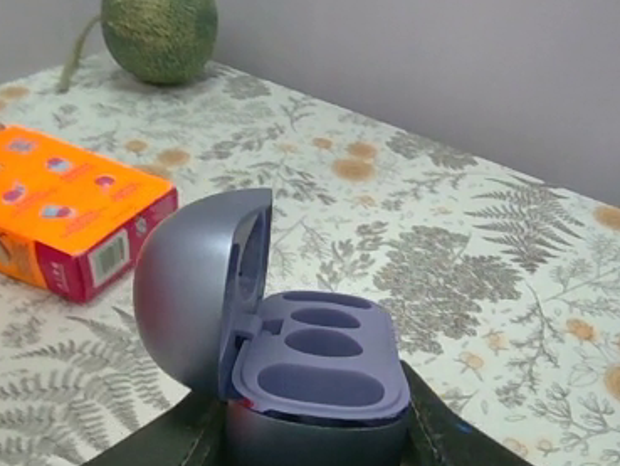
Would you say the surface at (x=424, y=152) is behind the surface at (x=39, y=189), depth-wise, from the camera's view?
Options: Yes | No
Yes
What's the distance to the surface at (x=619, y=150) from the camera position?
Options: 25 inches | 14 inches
25 inches
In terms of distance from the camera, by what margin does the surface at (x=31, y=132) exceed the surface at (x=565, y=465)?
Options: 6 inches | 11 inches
6 inches
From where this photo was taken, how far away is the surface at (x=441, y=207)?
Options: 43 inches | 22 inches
22 inches
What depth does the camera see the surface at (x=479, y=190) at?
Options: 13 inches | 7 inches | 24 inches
24 inches
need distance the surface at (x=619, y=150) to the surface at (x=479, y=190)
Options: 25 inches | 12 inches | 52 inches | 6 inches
6 inches
